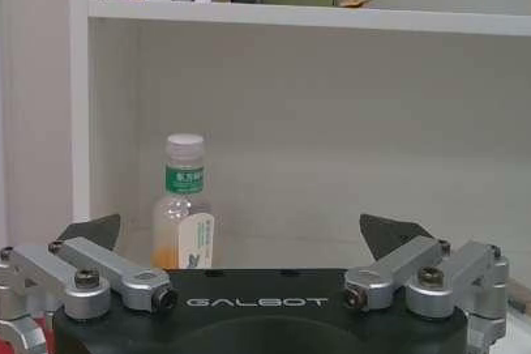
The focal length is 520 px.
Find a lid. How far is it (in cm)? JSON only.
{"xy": [182, 145], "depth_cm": 53.5}
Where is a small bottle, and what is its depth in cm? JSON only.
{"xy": [182, 222], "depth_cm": 53.6}
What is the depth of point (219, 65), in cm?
74.0
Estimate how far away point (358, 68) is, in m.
0.73
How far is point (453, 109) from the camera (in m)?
0.73
